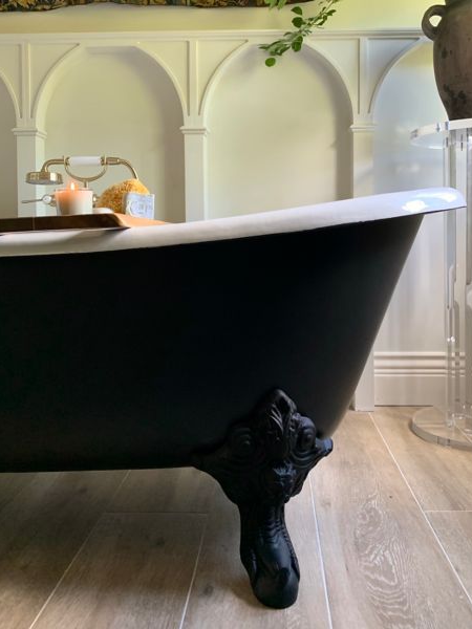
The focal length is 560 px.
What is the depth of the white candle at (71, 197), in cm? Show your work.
Opposite edges: (54, 199), (93, 199)
Physical span ~ 8.3 cm
Span in pixels = 93 - 54 = 39 px
Depth = focal length * physical span / span in pixels = 560 * 8.3 / 39 = 119.2 cm
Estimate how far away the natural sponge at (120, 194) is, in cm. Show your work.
Opposite edges: (102, 208), (139, 179)
Physical span ~ 12.4 cm
Span in pixels = sqrt((139 - 102)**2 + (208 - 179)**2) = 47 px
Depth = focal length * physical span / span in pixels = 560 * 12.4 / 47 = 147.7 cm
